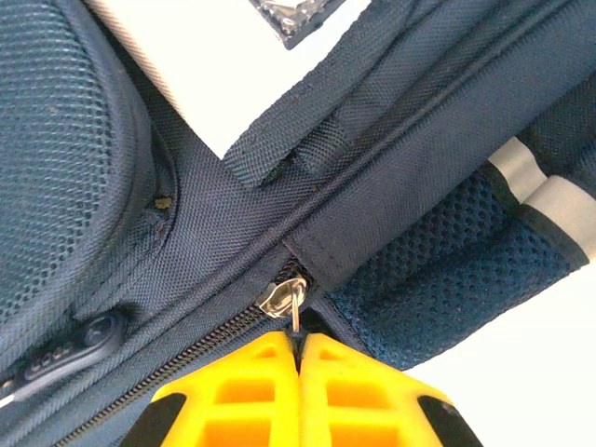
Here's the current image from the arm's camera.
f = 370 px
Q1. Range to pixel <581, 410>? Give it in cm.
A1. 16 centimeters

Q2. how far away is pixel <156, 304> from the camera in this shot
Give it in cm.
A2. 11 centimeters

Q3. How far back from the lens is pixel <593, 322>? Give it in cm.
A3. 16 centimeters

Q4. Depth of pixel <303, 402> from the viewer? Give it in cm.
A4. 6 centimeters

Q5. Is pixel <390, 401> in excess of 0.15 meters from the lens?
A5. No

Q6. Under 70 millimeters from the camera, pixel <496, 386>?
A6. No

